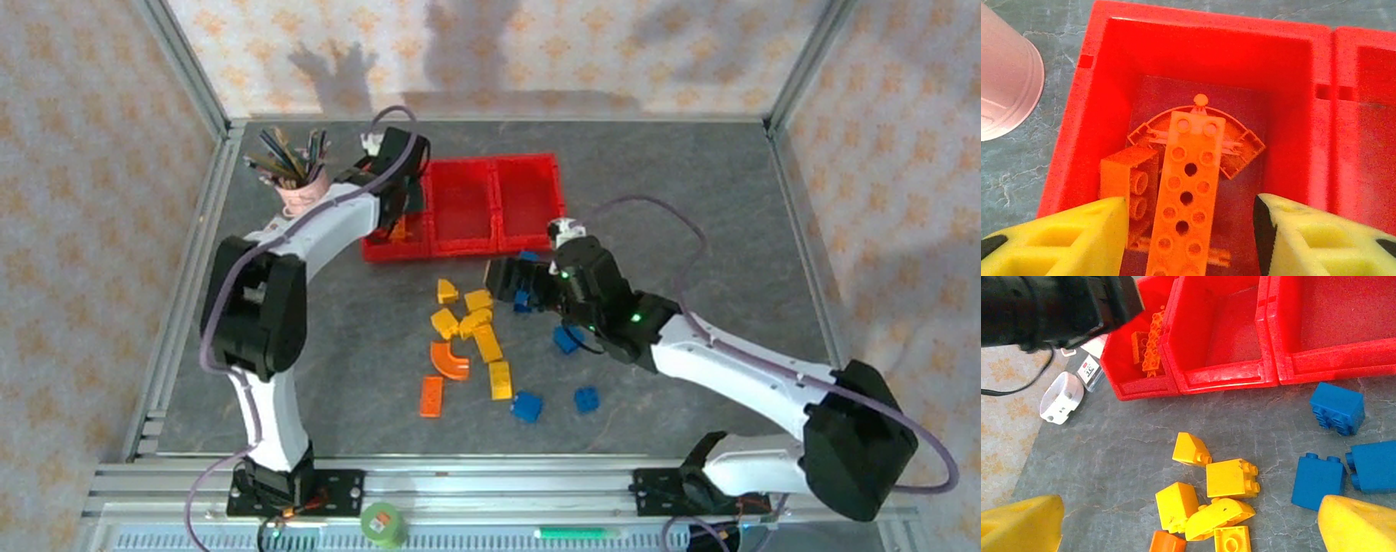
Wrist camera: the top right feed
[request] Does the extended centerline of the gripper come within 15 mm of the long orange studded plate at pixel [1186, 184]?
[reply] no
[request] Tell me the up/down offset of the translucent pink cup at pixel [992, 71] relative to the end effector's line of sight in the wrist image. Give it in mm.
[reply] 20 mm up.
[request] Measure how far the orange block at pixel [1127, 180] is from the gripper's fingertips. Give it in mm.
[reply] It measures 63 mm.
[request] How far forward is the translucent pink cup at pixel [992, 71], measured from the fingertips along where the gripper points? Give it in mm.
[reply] It's 85 mm.
